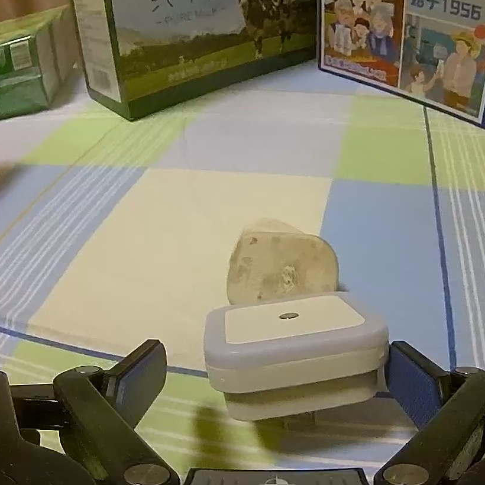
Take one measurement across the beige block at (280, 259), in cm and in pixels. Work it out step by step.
Physical span ~ 4.8 cm
Endpoints: (229, 267), (334, 251)
Span in pixels = sqrt((334 - 229)**2 + (267 - 251)**2) = 106 px
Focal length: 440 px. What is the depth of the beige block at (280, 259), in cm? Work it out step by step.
Distance from the camera = focal length * physical span / span in pixels = 440 * 4.8 / 106 = 19.9 cm
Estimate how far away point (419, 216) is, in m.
0.281
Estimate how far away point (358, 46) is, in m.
0.449
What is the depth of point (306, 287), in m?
0.196
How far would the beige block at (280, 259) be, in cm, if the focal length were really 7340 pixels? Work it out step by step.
Distance from the camera = focal length * physical span / span in pixels = 7340 * 4.8 / 106 = 332.4 cm
